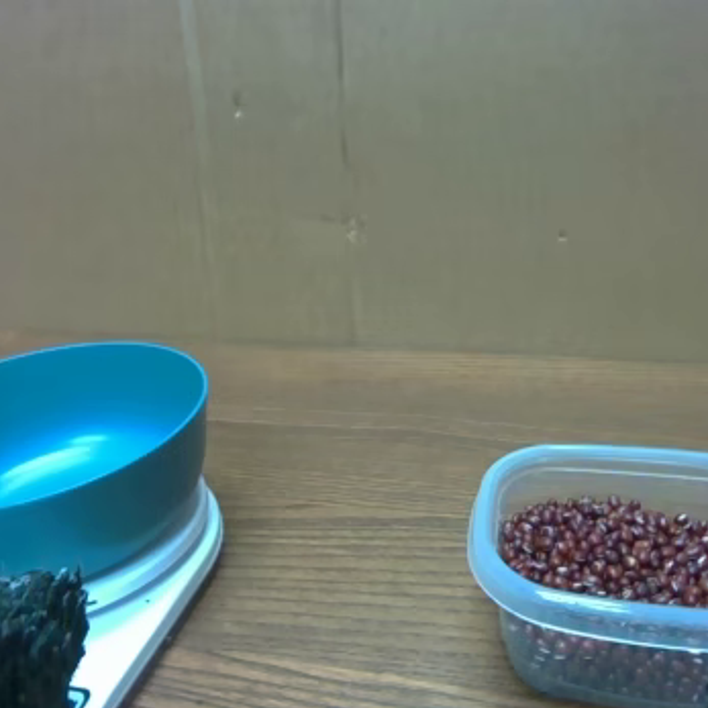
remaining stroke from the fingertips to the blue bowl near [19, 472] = 25.0 cm
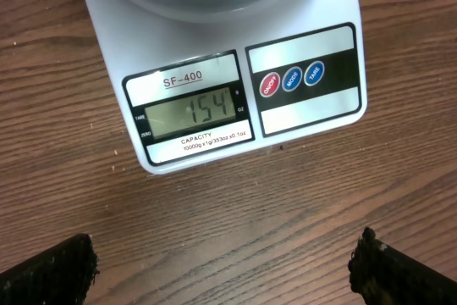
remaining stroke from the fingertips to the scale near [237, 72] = 9.6 cm
